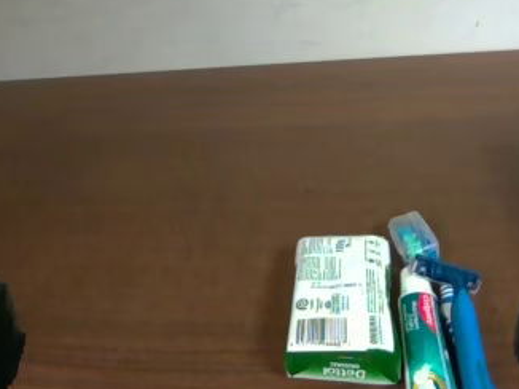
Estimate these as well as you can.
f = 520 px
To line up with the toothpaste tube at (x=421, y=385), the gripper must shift right.
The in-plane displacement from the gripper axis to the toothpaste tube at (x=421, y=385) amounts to 7.1 cm right and 14.4 cm down.
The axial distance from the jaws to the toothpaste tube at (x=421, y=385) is 9.2 cm.
